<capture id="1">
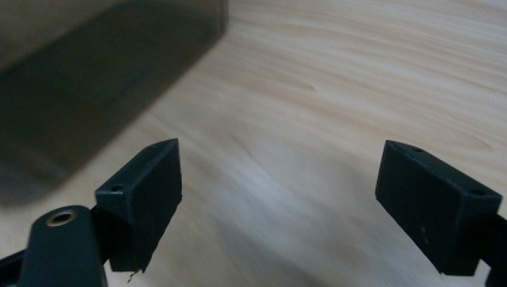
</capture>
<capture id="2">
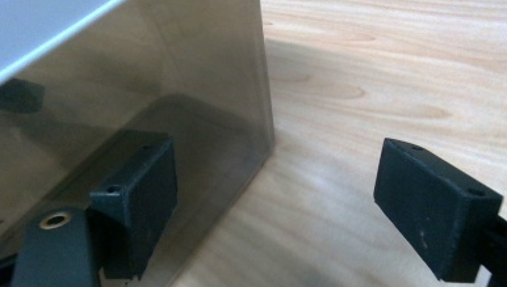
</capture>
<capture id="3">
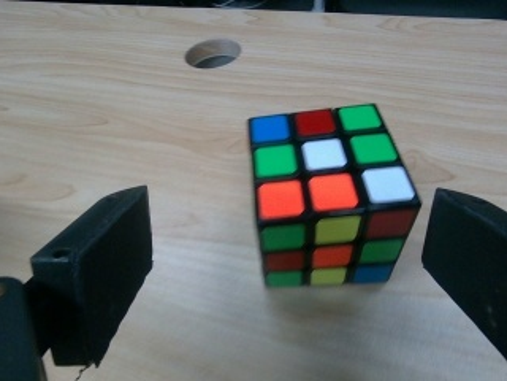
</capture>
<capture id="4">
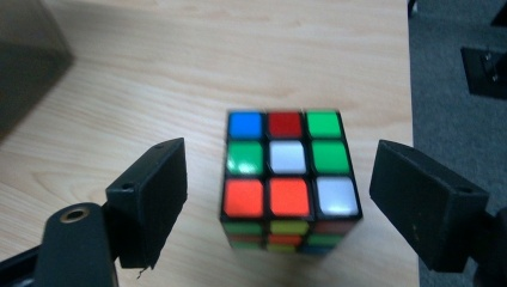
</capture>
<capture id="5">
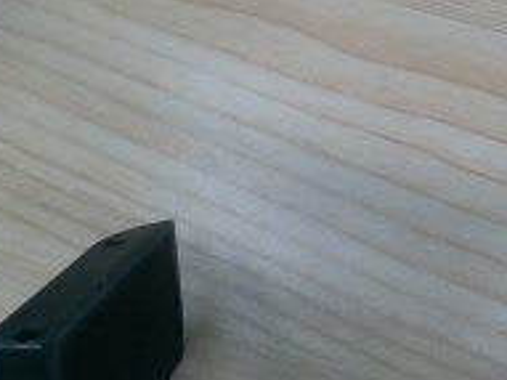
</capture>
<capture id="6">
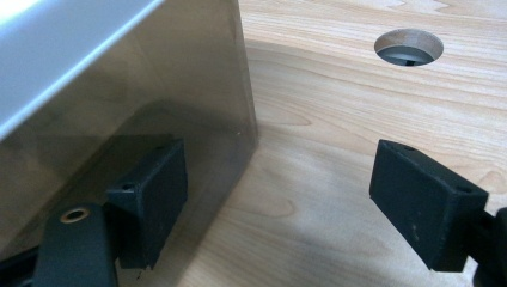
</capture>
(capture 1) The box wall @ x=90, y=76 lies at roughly 18.4 centimetres from the camera.
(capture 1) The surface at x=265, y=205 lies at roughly 12.4 centimetres from the camera.
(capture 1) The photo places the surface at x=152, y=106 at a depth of 16.5 centimetres.
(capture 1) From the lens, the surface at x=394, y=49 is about 18.8 centimetres away.
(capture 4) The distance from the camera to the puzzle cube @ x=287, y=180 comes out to 10.7 centimetres.
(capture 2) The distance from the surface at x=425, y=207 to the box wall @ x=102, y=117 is 9.7 centimetres.
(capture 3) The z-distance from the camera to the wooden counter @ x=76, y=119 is 25.9 centimetres.
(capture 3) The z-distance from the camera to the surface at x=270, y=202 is 12.1 centimetres.
